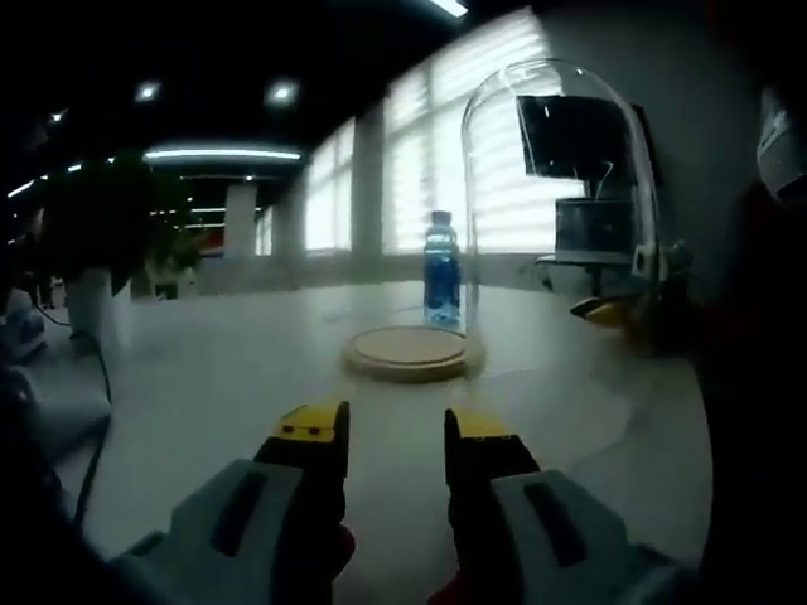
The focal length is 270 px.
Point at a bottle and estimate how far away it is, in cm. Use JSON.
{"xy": [441, 251], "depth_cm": 49.1}
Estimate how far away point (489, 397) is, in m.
0.232
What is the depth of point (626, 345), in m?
0.302
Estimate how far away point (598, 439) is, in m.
0.140
